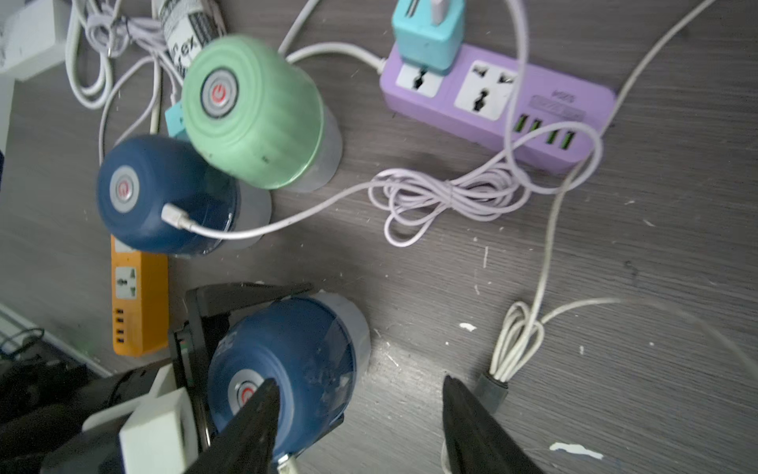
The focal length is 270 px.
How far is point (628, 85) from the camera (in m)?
0.189
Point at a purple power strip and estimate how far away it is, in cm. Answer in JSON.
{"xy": [559, 97], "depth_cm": 17.9}
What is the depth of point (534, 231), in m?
0.210
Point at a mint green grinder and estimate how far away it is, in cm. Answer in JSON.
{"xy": [259, 121], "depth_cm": 15.5}
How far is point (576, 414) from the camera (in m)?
0.201
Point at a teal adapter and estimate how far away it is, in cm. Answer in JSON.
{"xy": [427, 22], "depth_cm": 16.1}
